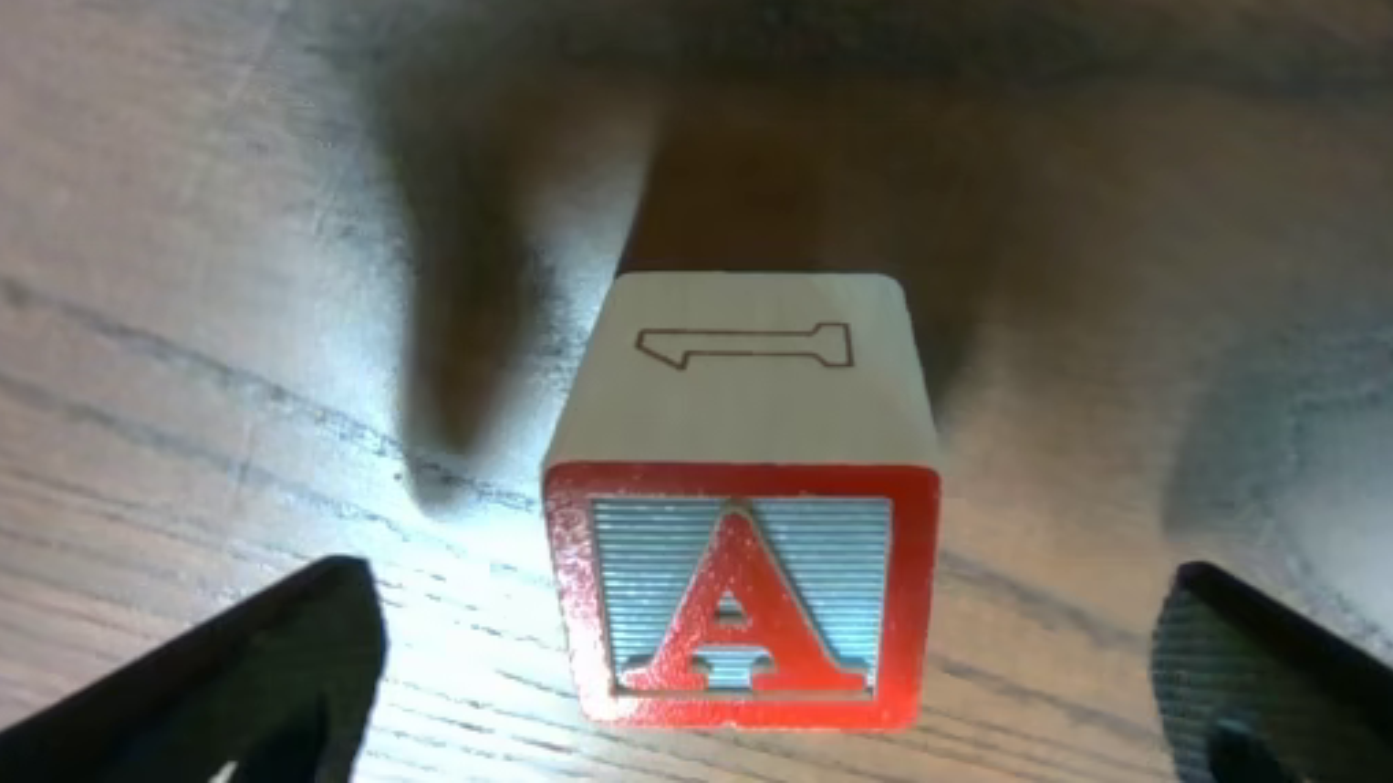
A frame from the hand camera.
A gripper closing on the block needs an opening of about 0.03 m.
